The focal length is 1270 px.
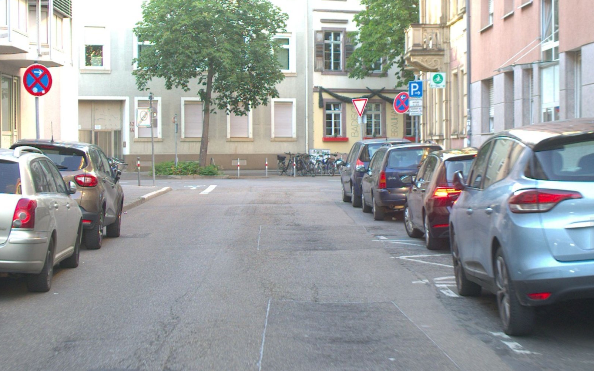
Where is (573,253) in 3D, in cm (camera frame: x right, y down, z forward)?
(204, 50, 938)

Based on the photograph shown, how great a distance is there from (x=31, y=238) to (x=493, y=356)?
17.1 feet

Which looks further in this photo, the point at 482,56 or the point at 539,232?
the point at 482,56

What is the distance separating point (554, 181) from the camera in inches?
375

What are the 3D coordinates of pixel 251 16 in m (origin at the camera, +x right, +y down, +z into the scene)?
(-2.14, -7.84, 59.19)

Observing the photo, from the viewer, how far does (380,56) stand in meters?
64.7

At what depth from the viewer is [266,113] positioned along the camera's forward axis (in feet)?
221

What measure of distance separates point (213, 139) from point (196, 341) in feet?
187

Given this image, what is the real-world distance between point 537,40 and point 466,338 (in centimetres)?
1890

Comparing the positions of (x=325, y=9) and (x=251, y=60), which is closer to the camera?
(x=251, y=60)

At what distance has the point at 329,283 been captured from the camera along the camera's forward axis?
13815mm

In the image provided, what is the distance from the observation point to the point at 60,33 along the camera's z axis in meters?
29.1

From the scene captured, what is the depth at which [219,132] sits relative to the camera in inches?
2376

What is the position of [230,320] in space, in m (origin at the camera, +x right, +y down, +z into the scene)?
(-0.56, 1.14, 10.75)

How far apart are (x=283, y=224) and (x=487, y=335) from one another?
1374 cm

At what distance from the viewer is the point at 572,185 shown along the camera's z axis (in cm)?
946

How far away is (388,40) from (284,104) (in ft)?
27.6

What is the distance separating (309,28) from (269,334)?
59121 millimetres

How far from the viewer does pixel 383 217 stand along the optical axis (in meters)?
26.7

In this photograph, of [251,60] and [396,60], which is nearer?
[251,60]

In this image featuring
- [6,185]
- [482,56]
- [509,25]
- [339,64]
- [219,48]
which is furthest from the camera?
[339,64]

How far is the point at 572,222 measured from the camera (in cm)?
945

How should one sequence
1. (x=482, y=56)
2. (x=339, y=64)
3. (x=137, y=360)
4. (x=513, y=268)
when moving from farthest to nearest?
(x=339, y=64), (x=482, y=56), (x=513, y=268), (x=137, y=360)
